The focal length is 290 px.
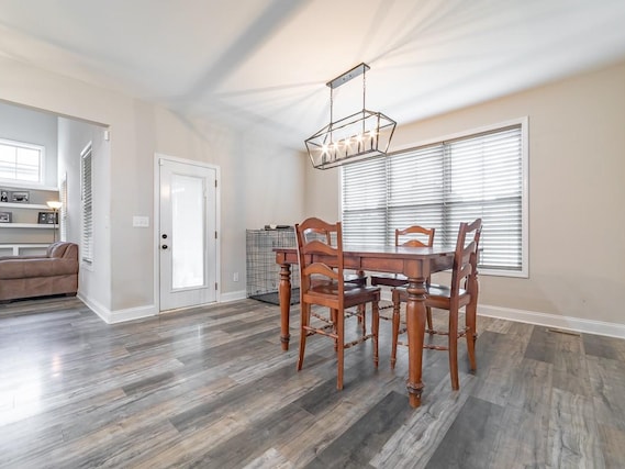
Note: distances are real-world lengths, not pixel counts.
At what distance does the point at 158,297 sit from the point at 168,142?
6.39 ft

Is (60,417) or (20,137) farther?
(20,137)

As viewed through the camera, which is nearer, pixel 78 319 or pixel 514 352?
pixel 514 352

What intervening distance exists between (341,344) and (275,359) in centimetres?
67

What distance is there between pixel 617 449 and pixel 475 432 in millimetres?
578

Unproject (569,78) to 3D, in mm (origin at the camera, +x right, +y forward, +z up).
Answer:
(2579, 2895, 1564)

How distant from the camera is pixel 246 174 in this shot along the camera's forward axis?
4569 millimetres

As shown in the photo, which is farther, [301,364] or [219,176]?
[219,176]

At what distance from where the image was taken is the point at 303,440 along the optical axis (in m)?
1.35

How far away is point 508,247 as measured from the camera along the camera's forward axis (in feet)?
10.9

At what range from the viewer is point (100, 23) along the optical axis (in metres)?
2.20

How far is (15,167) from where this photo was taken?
645 cm

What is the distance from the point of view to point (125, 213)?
3409 millimetres

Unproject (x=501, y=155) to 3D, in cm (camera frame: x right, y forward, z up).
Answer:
(219, 336, 92)

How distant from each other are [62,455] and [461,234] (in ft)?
7.43

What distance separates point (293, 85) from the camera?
10.1 ft

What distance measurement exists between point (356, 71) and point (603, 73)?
7.69ft

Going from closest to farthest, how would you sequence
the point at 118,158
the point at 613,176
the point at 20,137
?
the point at 613,176
the point at 118,158
the point at 20,137

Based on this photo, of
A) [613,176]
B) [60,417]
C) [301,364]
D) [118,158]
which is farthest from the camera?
[118,158]

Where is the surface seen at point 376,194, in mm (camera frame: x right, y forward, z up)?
(999, 4553, 619)

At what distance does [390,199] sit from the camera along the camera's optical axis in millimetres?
4371

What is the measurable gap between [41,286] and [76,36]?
3826 millimetres

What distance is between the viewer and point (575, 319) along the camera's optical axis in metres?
2.87
